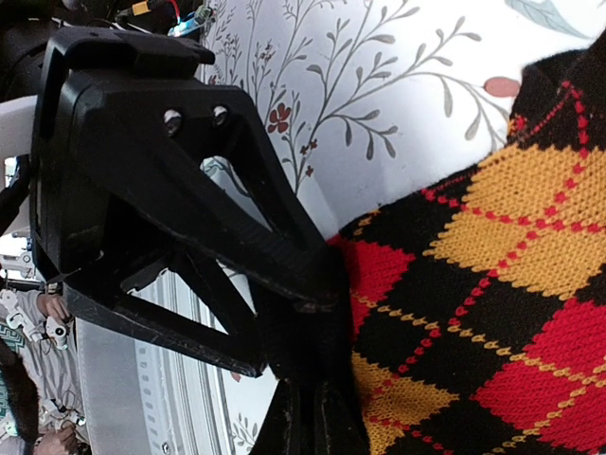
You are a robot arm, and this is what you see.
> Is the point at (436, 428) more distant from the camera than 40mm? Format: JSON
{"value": true}
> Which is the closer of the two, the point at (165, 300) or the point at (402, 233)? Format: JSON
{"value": "point at (402, 233)"}
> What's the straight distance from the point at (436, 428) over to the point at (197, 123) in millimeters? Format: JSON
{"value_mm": 108}
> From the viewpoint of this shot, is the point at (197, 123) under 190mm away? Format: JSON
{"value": true}
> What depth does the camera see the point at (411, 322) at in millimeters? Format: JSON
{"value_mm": 78}
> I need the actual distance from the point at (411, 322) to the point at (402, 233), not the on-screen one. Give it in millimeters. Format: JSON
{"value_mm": 23}
